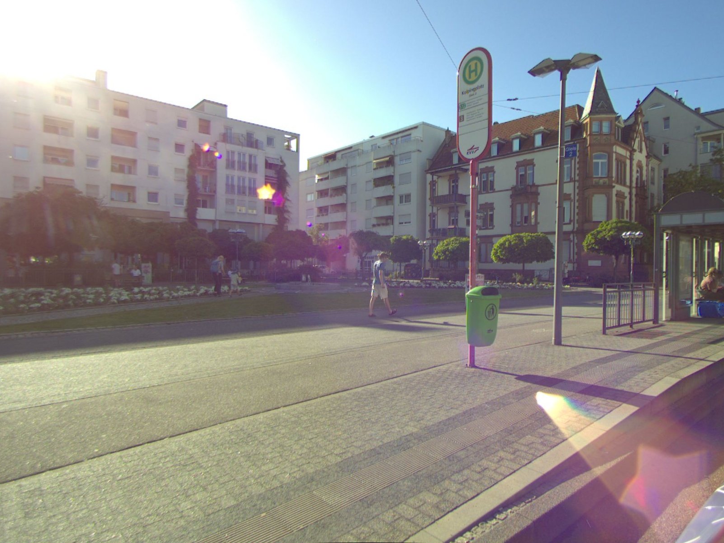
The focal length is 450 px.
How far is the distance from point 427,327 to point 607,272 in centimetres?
3243

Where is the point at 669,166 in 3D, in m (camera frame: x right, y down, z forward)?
(36.28, -11.92, 52.21)

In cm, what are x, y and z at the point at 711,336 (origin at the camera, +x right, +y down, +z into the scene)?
(601, 107, 763)

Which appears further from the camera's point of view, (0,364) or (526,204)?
(526,204)

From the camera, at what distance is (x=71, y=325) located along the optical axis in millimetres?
10419

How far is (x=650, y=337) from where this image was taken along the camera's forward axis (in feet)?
24.9

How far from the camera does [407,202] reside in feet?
202

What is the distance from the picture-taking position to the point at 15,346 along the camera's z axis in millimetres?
8078

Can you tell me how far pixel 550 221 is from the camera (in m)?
45.7

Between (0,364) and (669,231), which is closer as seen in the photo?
(0,364)

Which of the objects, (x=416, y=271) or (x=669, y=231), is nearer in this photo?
(x=669, y=231)

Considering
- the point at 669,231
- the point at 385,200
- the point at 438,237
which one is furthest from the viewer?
the point at 385,200

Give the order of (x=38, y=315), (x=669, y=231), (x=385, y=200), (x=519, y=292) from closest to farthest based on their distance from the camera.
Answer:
(x=669, y=231), (x=38, y=315), (x=519, y=292), (x=385, y=200)

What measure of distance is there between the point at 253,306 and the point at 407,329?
663 centimetres

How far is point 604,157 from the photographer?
42.0 meters

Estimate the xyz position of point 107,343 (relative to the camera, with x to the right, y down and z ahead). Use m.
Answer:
(-4.76, 1.30, 8.51)

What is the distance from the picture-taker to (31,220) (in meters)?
24.2

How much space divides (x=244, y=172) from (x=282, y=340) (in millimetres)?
49425

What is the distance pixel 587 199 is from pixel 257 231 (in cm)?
3772

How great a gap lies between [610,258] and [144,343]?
4438 cm

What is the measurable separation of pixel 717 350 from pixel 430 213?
5296cm

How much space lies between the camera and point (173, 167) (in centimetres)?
5011

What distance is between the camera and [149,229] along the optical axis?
118 ft
